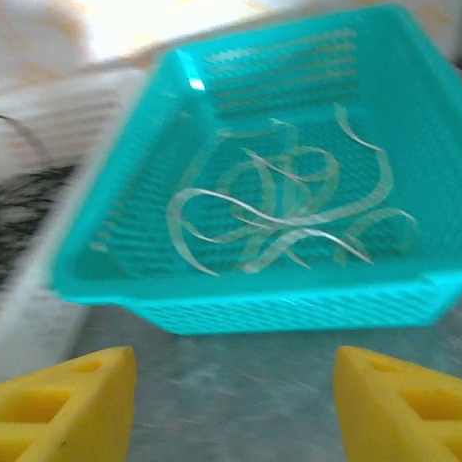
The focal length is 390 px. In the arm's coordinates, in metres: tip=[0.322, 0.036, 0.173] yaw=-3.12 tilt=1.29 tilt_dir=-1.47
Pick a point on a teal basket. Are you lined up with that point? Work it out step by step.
Teal basket: pixel (264, 91)
Where the gripper would land if lowered vertically: below the image
Offset right in the image: about 0.006 m
Offset up in the image: about 0.395 m
Image right, in the arm's axes = (cos(yaw), sin(yaw)) = (cos(-3.12), sin(-3.12)) = (-1.000, -0.022)
Image up, in the arm's axes = (-sin(yaw), cos(yaw)) = (0.022, -1.000)
Move = offset right * image right + offset up * image up = 0.006 * (-1.000, -0.022) + 0.395 * (0.022, -1.000) = (0.003, -0.395) m
Target = tip + move = (0.322, 0.036) + (0.003, -0.395) = (0.325, -0.359) m
Length of the move = sqrt(0.003^2 + (-0.395)^2) = 0.395 m
Lined up (within 0.02 m)? 0.395 >= 0.02, so no
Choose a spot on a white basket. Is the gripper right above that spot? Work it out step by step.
White basket: pixel (86, 111)
Where the gripper would land if lowered vertically: below the image
Offset right in the image: about -0.200 m
Offset up in the image: about 0.375 m
Image right, in the arm's axes = (cos(yaw), sin(yaw)) = (cos(-3.12), sin(-3.12)) = (-1.000, -0.022)
Image up, in the arm's axes = (-sin(yaw), cos(yaw)) = (0.022, -1.000)
Move = offset right * image right + offset up * image up = -0.200 * (-1.000, -0.022) + 0.375 * (0.022, -1.000) = (0.208, -0.371) m
Target = tip + move = (0.322, 0.036) + (0.208, -0.371) = (0.530, -0.335) m
Length of the move = sqrt(0.208^2 + (-0.371)^2) = 0.425 m
Lined up (within 0.02 m)? 0.425 >= 0.02, so no
